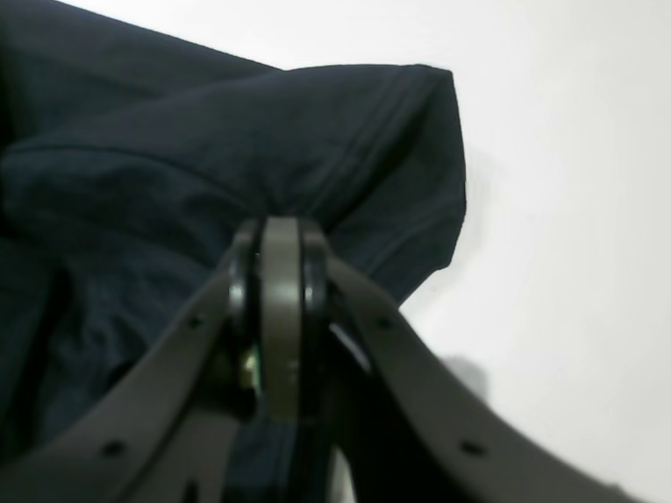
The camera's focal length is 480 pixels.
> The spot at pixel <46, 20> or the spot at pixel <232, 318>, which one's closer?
the spot at pixel <232, 318>
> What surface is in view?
A plain white surface
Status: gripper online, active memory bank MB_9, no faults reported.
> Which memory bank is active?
The active memory bank is MB_9.
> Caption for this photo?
A robot gripper reaches toward a crumpled dark cloth on a white surface.
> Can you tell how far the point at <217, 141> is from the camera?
~17.8 cm
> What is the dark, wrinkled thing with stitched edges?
It is a piece of dark fabric, possibly a garment.
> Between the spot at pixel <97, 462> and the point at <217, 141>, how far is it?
~14.3 cm
